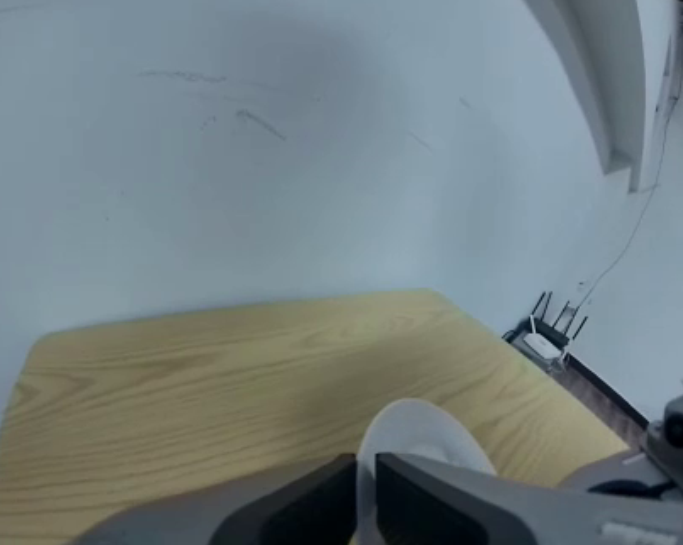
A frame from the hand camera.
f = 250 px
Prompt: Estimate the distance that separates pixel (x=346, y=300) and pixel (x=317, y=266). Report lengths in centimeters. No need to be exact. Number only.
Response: 6

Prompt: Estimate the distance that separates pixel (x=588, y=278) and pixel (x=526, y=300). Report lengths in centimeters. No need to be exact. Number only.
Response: 90

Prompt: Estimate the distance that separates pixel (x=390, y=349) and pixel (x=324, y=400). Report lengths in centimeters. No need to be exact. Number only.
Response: 11

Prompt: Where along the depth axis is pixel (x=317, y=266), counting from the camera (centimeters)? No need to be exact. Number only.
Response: 34

